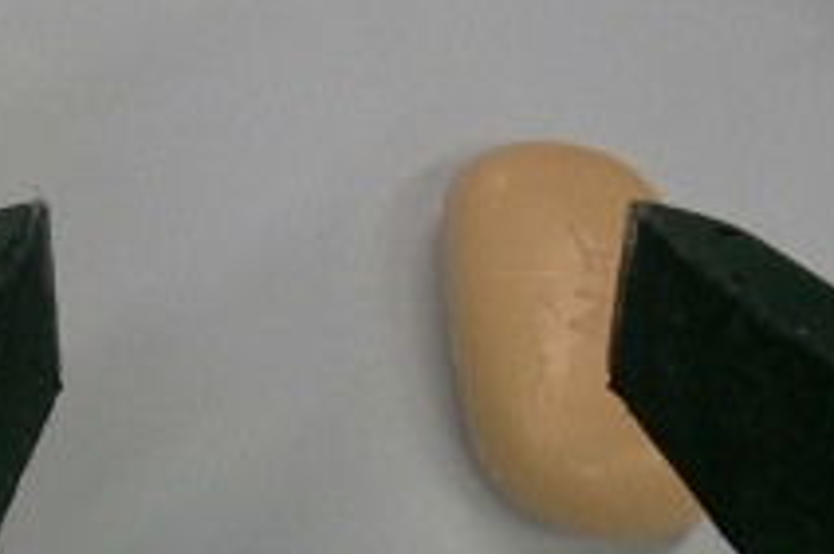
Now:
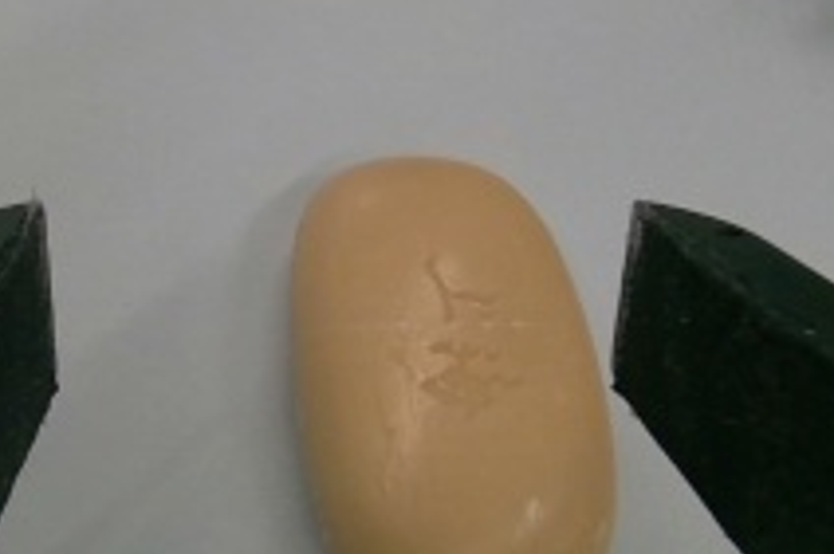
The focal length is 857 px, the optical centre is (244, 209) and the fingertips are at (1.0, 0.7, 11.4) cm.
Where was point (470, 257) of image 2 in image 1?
[602, 222]
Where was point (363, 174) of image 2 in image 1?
[500, 156]
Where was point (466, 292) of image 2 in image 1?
[602, 250]
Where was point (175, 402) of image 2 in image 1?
[337, 338]
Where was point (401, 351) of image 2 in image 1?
[548, 295]
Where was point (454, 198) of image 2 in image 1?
[587, 174]
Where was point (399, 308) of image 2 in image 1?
[545, 260]
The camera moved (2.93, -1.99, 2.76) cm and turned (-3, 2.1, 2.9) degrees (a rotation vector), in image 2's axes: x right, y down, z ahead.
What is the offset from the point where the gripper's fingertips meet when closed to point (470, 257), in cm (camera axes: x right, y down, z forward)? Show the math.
Match in image 1: (602, 222)
Lens distortion: small
Without the rotation = (602, 222) rotated by (3, -2.1, -2.9) degrees = (565, 160)
Disparity in y = 160 - 257 = -97 px
Pixels from centre = 160 - 209 = -49 px
Depth = (focal length * move down - pixels from centre * move ahead) / disparity = (857 * (-1.99) - (-49) * 2.76) / (-97) = (-1705.43 - (-135.24)) / (-97) = -1570.19 / (-97) = 16.2 cm
Right of the camera = (x - centre x) * depth / focal length = (470 - 244) * 16.2 / 857 = 4.3 cm
Down from the camera = (y - centre y) * depth / focal length = (257 - 209) * 16.2 / 857 = 0.9 cm
Offset = (right, down, depth) - fingertips = (4.3, 0.9, 16.2) - (1.0, 0.7, 11.4) = (3.3, 0.2, 4.8) cm
Between the fingers? no
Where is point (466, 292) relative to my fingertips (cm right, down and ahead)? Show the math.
Match in image 1: (602, 250)
Lens distortion: small
Without the rotation = (602, 250) rotated by (3, -2.1, -2.9) degrees = (566, 188)
Disparity in y = 188 - 292 = -104 px
Pixels from centre = 188 - 209 = -21 px
Depth = (focal length * move down - pixels from centre * move ahead) / disparity = (857 * (-1.99) - (-21) * 2.76) / (-104) = (-1705.43 - (-57.96)) / (-104) = -1647.47 / (-104) = 15.8 cm
Right of the camera = (x - centre x) * depth / focal length = (466 - 244) * 15.8 / 857 = 4.1 cm
Down from the camera = (y - centre y) * depth / focal length = (292 - 209) * 15.8 / 857 = 1.5 cm
Offset = (right, down, depth) - fingertips = (4.1, 1.5, 15.8) - (1.0, 0.7, 11.4) = (3.1, 0.8, 4.4) cm
Between the fingers? no
